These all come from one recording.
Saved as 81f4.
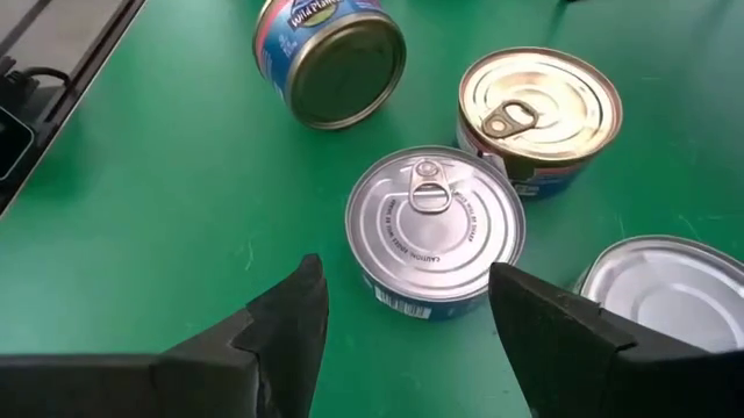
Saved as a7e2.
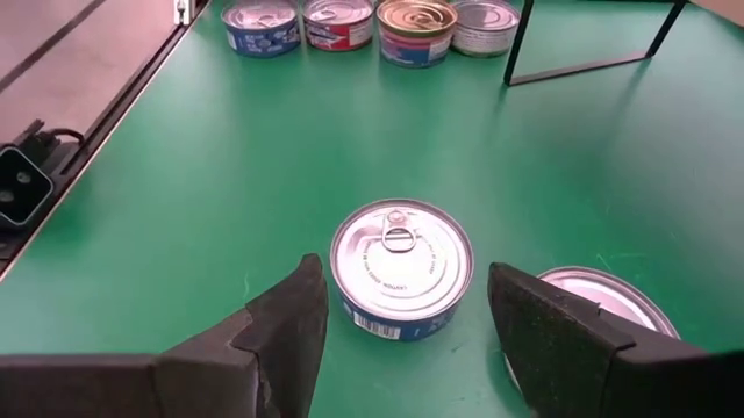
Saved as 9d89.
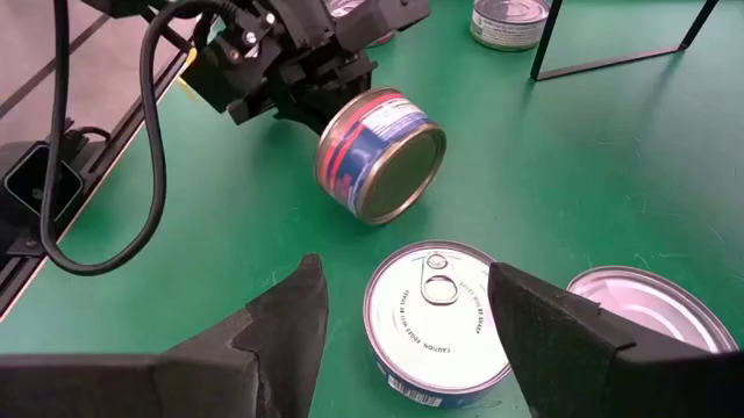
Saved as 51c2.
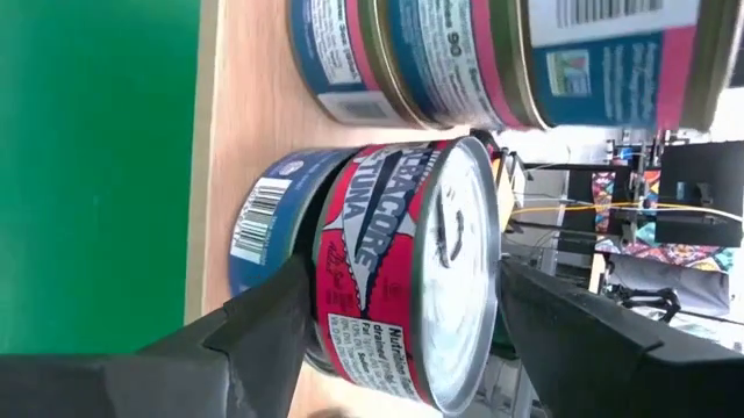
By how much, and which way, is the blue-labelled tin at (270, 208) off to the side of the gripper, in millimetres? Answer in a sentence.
To be in line with the blue-labelled tin at (270, 208), the fingertips should slide 44 mm to the left.
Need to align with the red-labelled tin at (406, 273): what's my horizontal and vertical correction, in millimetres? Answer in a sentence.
Relative to where the gripper currently aims, the red-labelled tin at (406, 273) lies 3 mm to the left and 10 mm up.
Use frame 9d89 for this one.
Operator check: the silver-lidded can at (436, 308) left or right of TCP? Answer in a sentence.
To line up with the silver-lidded can at (436, 308), the gripper must shift right.
